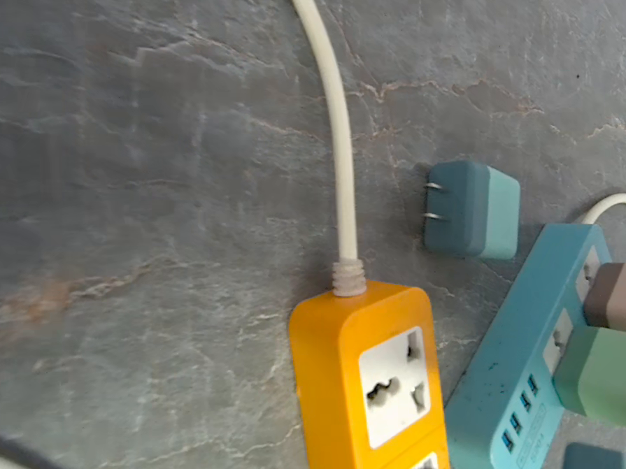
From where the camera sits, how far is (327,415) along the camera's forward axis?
0.173 m

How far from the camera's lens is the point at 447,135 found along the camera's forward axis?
0.798ft

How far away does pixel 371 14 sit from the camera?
210mm

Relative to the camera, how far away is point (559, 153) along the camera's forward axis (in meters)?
0.315

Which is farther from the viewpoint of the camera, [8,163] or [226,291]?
[226,291]

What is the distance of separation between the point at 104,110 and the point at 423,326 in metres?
0.133

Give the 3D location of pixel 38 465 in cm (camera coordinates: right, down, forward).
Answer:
(-7.6, 6.0, 13.5)

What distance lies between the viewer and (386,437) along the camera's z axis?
6.79 inches

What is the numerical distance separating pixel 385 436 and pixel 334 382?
0.029m

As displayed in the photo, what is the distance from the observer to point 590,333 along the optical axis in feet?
0.825

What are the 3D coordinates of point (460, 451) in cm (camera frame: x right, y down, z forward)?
(7.3, 9.9, 22.7)

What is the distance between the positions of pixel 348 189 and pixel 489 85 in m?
0.134

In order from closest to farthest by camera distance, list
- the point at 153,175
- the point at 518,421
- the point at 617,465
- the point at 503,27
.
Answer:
the point at 617,465 < the point at 153,175 < the point at 518,421 < the point at 503,27

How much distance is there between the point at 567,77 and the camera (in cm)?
32.2

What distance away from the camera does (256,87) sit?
0.176 m

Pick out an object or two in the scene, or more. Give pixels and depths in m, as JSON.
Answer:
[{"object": "orange power strip", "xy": [368, 402], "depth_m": 0.172}, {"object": "blue strip", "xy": [524, 358], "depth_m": 0.236}]

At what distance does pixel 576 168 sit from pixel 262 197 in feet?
0.861

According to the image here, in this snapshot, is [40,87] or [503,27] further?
[503,27]
